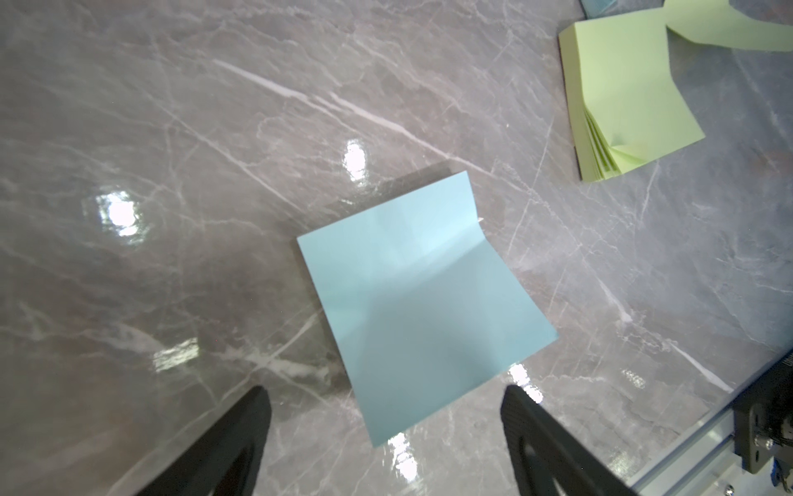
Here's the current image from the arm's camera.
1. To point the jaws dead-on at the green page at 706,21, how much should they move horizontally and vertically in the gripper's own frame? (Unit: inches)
Move the gripper 8.5in right and 5.1in up.
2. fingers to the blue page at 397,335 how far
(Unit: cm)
About 2.2cm.
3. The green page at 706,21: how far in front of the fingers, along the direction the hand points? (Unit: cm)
Approximately 16.9cm.
